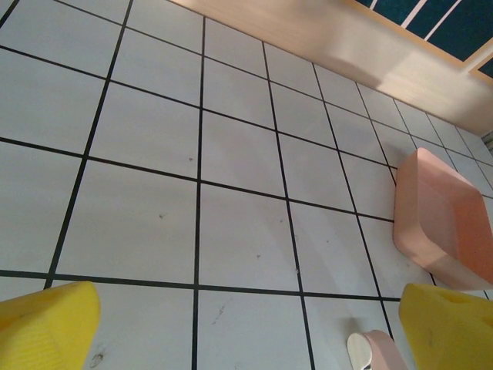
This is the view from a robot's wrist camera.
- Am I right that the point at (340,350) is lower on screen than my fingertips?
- Yes.
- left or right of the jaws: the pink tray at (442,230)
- Right.
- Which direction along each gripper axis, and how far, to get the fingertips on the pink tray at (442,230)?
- Right 0.279 m / down 0.176 m / forward 0.291 m.
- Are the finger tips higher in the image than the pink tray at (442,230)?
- No.
